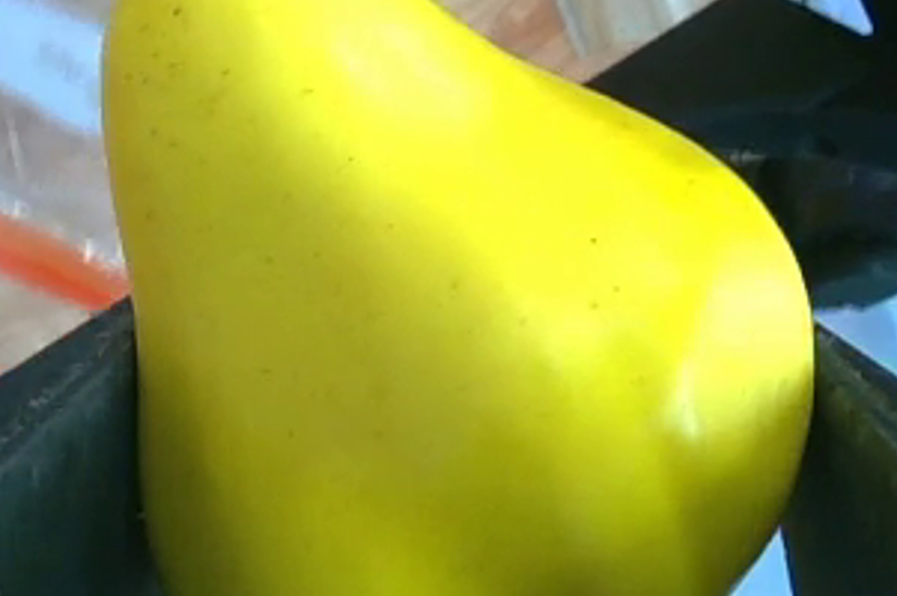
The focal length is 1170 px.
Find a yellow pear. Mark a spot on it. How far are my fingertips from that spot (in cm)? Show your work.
Where the fingertips would meet: at (480, 322), depth ≈ 14.9 cm
Yellow pear: at (439, 376), depth ≈ 10.0 cm
Ahead = object depth - fingertip depth = 10.0 - 14.9 = -4.9 cm
Right of the fingertips ≈ -0.3 cm
Down from the fingertips ≈ -0.1 cm
Total distance = sqrt(ahead^2 + right^2 + down^2) = sqrt((-4.9)^2 + (-0.3)^2 + (-0.1)^2) = 4.9 cm
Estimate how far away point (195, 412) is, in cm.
10.9
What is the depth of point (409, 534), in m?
0.100
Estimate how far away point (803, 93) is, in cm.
25.1
